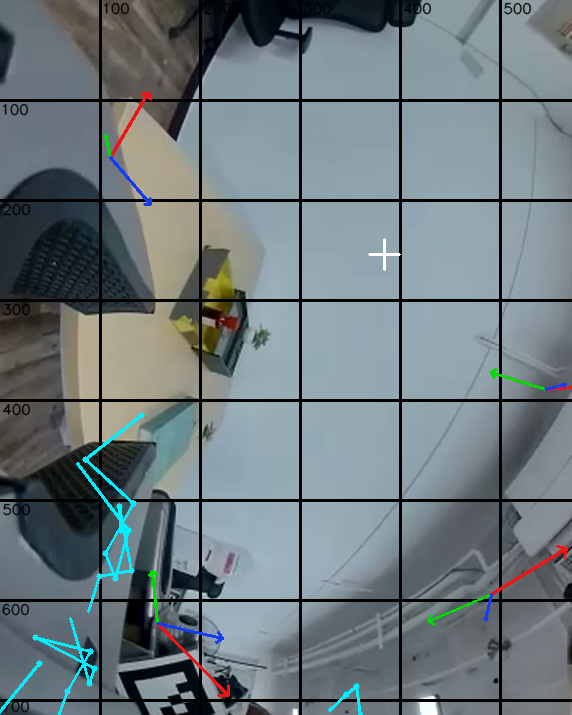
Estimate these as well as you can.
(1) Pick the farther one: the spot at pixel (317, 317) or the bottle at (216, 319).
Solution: the spot at pixel (317, 317)
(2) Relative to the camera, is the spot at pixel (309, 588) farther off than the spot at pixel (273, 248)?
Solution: yep
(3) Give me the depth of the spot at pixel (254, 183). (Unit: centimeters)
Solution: 109 cm
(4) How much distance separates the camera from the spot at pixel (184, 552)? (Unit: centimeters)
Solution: 162 cm
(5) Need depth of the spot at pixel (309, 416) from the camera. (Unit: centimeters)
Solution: 140 cm
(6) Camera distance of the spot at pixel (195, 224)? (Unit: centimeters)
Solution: 43 cm
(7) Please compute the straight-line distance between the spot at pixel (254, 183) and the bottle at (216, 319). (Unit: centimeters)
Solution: 97 cm
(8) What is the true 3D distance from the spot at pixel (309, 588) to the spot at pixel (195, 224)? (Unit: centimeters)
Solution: 324 cm
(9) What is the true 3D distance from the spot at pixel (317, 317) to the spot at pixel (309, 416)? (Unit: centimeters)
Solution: 58 cm
